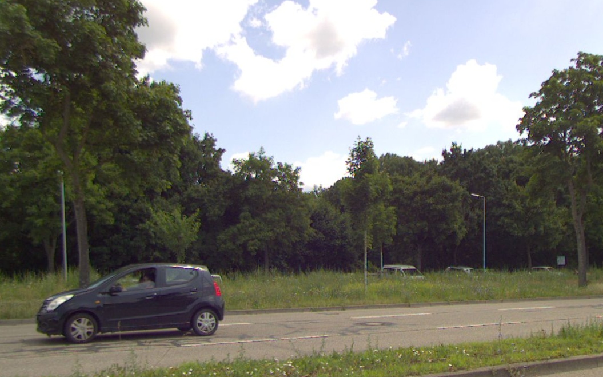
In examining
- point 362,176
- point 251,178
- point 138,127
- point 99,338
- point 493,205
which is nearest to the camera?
point 99,338

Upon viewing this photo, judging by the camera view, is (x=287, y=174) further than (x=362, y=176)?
Yes

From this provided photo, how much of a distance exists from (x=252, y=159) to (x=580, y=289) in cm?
2311

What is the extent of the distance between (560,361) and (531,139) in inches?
1005

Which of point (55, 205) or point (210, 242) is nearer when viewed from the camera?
point (55, 205)

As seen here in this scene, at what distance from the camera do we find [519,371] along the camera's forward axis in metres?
6.53

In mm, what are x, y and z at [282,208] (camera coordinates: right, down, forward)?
(-1351, 1446, 41331)

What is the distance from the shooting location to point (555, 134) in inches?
1207

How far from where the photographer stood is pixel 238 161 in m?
41.4

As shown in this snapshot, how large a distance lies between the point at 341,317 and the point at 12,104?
9904 millimetres

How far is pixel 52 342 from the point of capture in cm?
1015

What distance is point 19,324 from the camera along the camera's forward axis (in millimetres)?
14185

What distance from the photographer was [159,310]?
1108 centimetres

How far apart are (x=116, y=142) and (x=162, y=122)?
2.44 meters

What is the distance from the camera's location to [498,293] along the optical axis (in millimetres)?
23571

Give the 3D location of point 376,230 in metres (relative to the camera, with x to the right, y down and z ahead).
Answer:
(4.58, 2.49, 33.97)

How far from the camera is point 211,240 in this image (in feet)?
136

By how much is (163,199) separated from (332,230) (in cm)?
1550

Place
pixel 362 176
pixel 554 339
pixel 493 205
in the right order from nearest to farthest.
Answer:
pixel 554 339 → pixel 362 176 → pixel 493 205

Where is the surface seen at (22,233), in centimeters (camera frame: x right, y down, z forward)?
(-1749, 274, 3603)

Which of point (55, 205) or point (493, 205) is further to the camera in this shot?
point (493, 205)

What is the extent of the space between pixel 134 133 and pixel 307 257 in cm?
3522

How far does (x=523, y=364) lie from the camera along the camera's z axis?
6622 mm
